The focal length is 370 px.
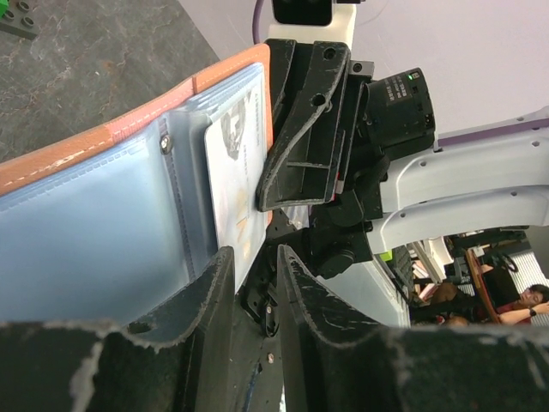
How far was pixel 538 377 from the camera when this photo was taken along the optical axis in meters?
0.03

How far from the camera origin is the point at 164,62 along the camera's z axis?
485 mm

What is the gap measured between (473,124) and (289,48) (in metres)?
0.54

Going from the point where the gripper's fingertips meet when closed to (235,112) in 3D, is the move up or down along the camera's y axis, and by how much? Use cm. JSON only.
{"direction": "up", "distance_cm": 5.6}

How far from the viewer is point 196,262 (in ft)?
0.50

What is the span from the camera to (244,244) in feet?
0.59

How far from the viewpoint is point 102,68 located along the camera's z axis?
1.263 feet

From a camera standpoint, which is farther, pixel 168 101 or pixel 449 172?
pixel 449 172

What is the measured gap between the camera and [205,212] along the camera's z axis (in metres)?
0.13

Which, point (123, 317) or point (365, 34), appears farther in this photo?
point (365, 34)

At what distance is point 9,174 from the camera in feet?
0.29

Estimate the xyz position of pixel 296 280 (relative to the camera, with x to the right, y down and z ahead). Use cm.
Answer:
(0.6, 2.1, 10.4)

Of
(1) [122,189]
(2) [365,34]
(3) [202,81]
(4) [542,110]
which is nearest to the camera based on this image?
(1) [122,189]

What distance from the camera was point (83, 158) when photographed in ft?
0.34

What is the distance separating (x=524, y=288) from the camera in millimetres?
3065

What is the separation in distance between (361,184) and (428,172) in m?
0.06

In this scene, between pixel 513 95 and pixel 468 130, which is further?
pixel 513 95

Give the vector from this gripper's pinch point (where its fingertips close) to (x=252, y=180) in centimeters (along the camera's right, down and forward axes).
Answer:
(-0.3, -3.1, 3.0)

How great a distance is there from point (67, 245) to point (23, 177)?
0.02m

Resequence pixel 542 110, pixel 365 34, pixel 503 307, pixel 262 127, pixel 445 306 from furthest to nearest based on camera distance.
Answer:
pixel 445 306
pixel 503 307
pixel 365 34
pixel 542 110
pixel 262 127

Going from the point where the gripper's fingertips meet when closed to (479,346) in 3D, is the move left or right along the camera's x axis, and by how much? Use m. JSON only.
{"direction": "right", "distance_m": 0.026}

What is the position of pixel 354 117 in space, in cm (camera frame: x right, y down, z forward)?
(5.4, -6.0, 25.3)

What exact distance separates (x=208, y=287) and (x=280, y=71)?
169 mm

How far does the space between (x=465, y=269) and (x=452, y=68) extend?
9.702ft

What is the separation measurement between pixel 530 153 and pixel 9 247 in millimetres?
387

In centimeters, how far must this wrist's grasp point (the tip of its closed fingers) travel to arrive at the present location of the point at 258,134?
6.0

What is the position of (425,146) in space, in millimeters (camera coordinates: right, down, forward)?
(137, -54, 342)
